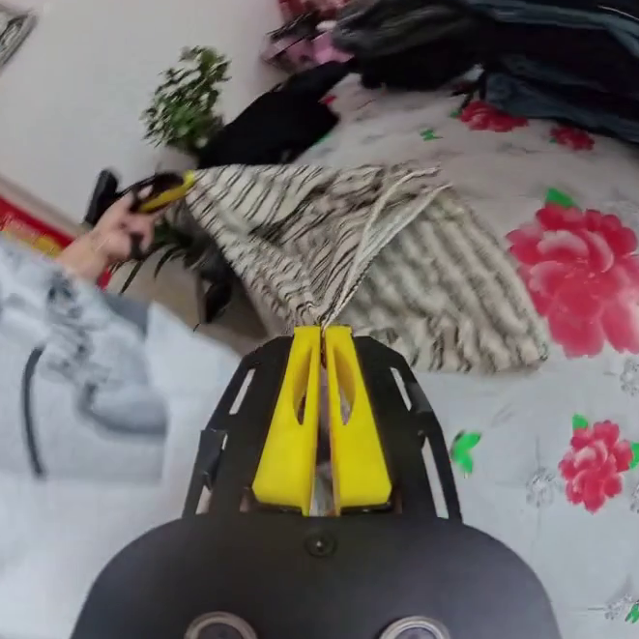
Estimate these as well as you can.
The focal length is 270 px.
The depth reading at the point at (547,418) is 169 millimeters.
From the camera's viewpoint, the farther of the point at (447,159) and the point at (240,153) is the point at (240,153).
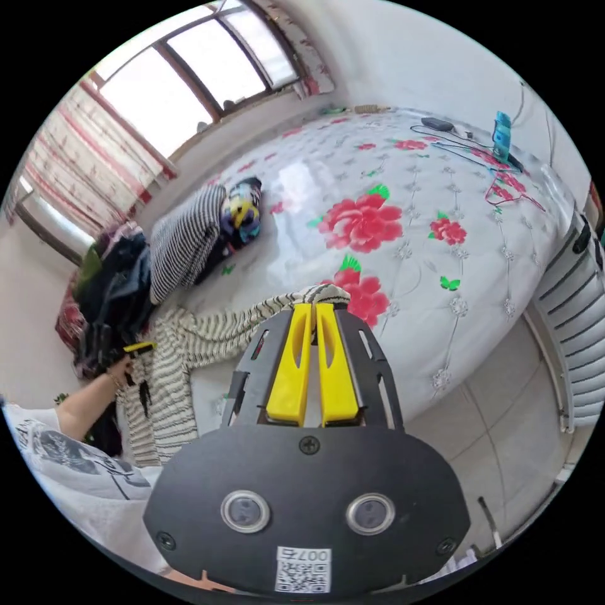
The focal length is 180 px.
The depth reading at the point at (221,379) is 333 millimeters.
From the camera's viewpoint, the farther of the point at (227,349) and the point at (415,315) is the point at (227,349).
